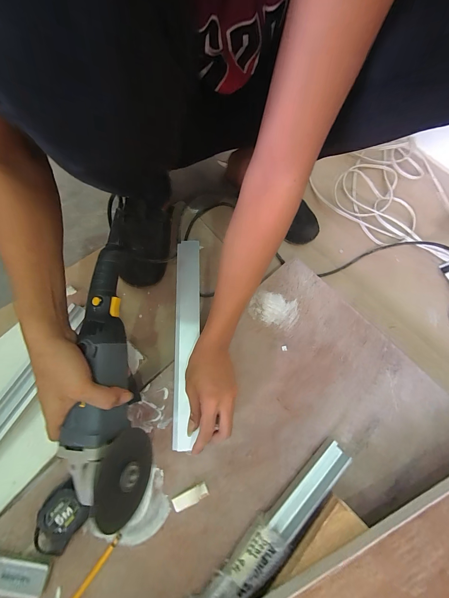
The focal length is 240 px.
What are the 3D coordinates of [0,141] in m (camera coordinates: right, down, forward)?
(-0.244, -0.172, 0.262)

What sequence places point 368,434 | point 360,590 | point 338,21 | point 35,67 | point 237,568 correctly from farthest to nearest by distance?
point 368,434
point 237,568
point 360,590
point 35,67
point 338,21

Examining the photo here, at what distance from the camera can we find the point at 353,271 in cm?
58.1

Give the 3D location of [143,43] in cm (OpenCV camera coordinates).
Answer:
(-10.7, -33.5, 31.6)

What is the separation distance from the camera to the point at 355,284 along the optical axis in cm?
57.5

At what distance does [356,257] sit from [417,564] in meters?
0.522

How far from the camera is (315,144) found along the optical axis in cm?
26.0

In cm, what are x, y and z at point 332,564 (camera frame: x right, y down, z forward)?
(13.4, 33.0, 29.9)

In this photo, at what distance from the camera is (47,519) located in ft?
1.078

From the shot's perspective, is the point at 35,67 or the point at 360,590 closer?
the point at 35,67

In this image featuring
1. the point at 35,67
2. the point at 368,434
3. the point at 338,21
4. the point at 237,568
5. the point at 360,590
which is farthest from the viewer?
the point at 368,434

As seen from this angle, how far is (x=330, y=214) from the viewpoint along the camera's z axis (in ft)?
2.053

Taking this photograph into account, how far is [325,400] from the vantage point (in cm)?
42.7

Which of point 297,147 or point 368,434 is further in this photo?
point 368,434

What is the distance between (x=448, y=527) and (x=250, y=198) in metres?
0.504

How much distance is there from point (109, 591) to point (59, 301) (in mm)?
406

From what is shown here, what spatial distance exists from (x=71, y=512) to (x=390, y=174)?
100.3 cm

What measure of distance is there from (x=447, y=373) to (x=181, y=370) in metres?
0.546

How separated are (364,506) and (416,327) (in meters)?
0.379

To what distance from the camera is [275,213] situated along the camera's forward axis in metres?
0.304

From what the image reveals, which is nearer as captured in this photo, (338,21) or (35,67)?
(338,21)

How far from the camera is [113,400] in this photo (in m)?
0.289

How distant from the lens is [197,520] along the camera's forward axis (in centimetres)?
36.6
